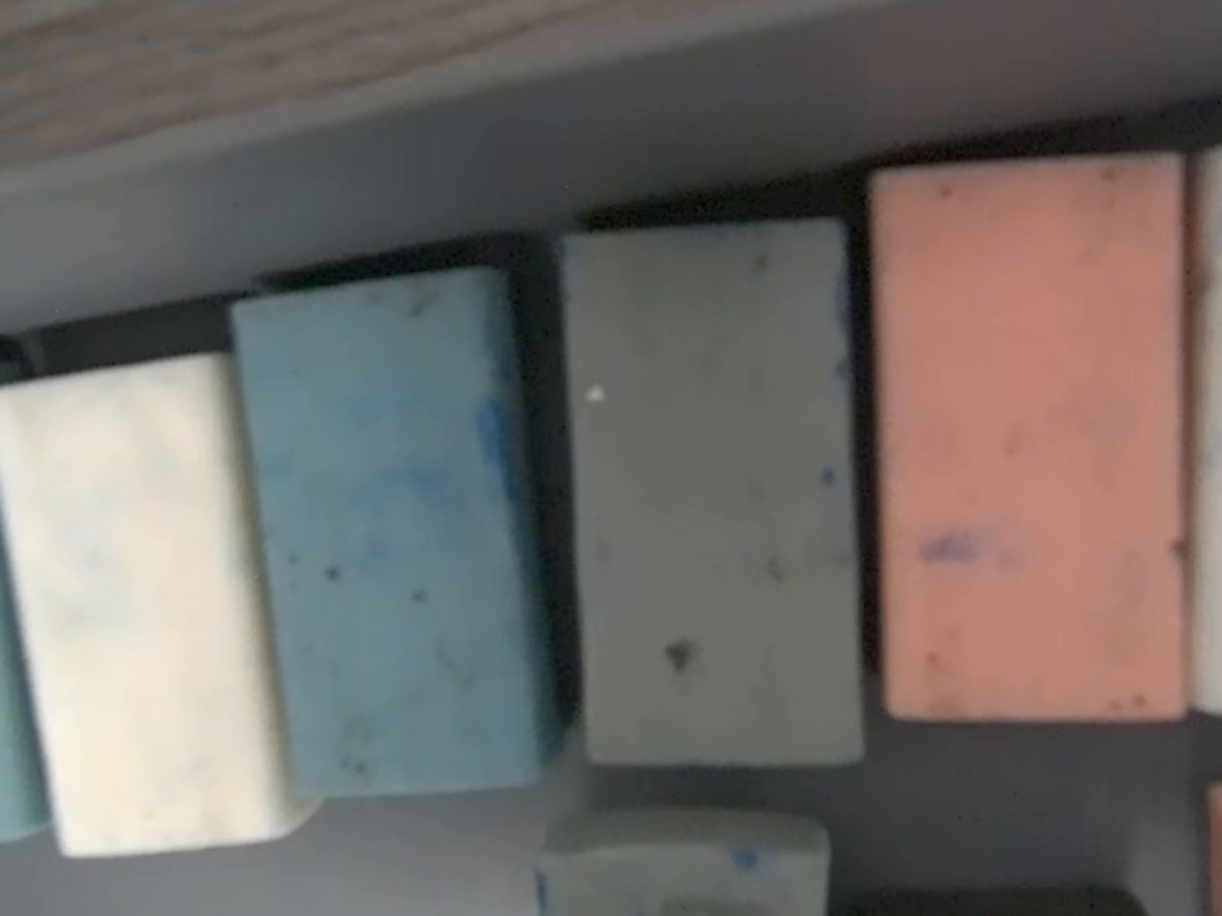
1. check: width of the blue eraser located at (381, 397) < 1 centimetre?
No.
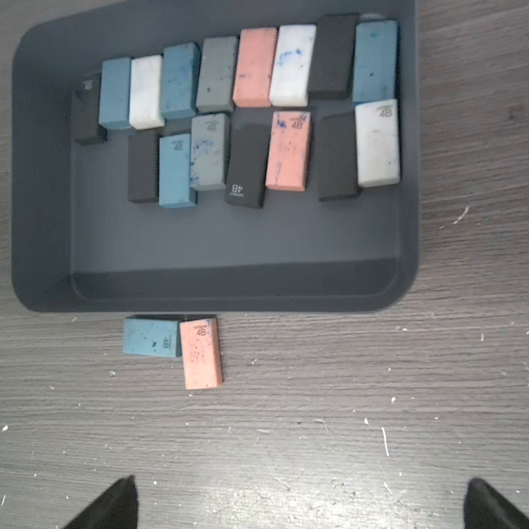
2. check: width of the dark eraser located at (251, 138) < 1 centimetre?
No.
